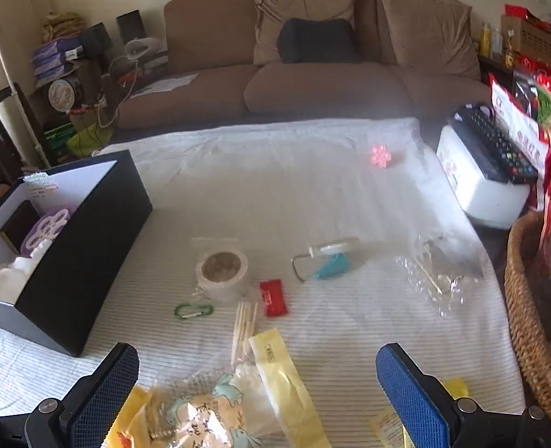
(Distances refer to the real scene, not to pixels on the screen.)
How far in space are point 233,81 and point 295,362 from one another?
113.7 centimetres

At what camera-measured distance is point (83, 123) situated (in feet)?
4.078

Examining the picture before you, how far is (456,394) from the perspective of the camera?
187mm

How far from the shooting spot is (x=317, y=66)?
1.117 m

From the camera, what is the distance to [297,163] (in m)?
0.513

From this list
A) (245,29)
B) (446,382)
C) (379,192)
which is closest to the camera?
(446,382)

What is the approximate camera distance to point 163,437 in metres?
0.175

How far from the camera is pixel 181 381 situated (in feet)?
0.766

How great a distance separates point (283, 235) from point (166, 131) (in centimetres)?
95.4

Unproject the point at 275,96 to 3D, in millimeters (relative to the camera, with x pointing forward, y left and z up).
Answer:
(1017, -4, 485)

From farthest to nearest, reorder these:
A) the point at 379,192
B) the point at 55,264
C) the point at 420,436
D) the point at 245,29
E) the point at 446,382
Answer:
the point at 245,29
the point at 379,192
the point at 55,264
the point at 446,382
the point at 420,436

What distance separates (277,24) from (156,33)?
0.814 m

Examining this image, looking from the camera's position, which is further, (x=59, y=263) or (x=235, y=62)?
(x=235, y=62)

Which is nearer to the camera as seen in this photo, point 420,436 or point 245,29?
point 420,436

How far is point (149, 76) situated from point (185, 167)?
116.9 cm

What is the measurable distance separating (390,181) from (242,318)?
33.0cm

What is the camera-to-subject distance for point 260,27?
122.6cm

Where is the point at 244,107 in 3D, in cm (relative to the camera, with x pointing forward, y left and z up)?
(104.8, 11.3, 45.5)

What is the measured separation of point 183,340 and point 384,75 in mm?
1203

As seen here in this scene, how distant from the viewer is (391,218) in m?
0.388

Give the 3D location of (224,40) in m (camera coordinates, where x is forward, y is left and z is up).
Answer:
(1.332, 0.260, 1.023)

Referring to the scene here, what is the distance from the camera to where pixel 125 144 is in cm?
67.3

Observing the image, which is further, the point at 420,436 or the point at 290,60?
the point at 290,60
